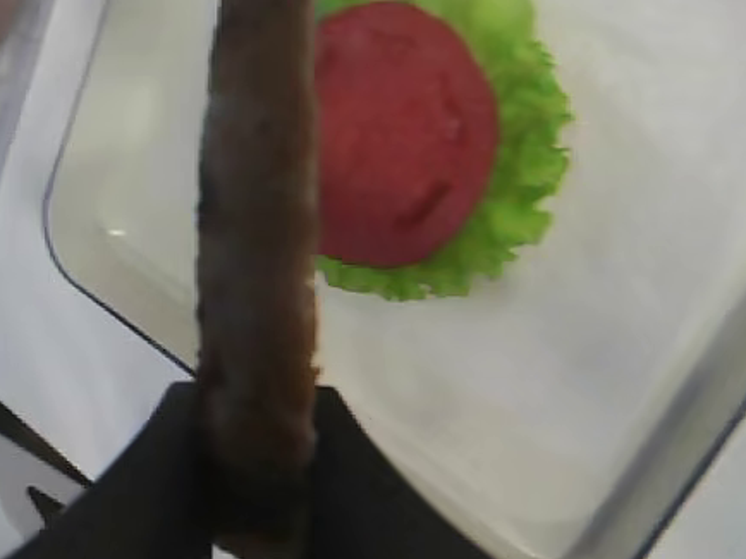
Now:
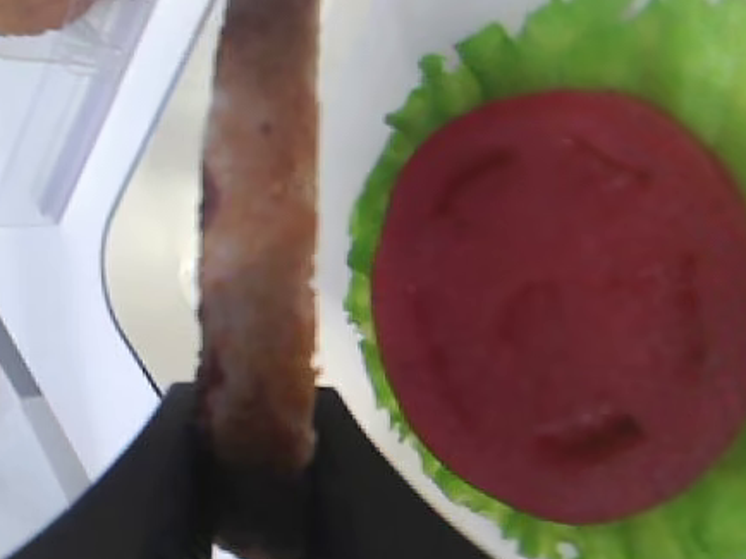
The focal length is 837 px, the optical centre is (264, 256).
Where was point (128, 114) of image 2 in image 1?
[32, 130]
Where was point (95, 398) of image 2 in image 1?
[40, 372]
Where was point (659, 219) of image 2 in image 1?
[421, 62]
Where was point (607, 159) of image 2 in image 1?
[386, 37]
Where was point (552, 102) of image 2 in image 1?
[348, 15]
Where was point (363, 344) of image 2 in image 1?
hidden
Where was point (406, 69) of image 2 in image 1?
hidden
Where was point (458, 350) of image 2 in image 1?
[326, 184]
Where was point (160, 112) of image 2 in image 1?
[75, 103]
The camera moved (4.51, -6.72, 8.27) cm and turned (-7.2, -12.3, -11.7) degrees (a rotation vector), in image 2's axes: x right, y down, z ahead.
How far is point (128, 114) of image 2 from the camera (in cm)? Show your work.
Same point in image 1: (32, 130)
Lens distortion: small
With the camera's turn undone = (32, 130) rotated by (7.2, 12.3, 11.7) degrees = (253, -1)
Disparity in x = 253 - 128 = 125 px
Pixels from centre = 253 - 264 = -11 px
Depth = (focal length * move right - pixels from centre * move ahead) / disparity = (837 * 4.51 - (-11) * 8.27) / 125 = (3774.87 - (-90.97)) / 125 = 3865.84 / 125 = 30.9 cm
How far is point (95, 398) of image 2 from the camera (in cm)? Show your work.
Same point in image 1: (40, 372)
Lens distortion: small
With the camera's turn undone = (40, 372) rotated by (7.2, 12.3, 11.7) degrees = (217, 236)
Disparity in y = 236 - 398 = -162 px
Pixels from centre = 236 - 256 = -20 px
Depth = (focal length * move down - pixels from centre * move ahead) / disparity = (837 * (-6.72) - (-20) * 8.27) / (-162) = (-5624.64 - (-165.4)) / (-162) = -5459.24 / (-162) = 33.7 cm
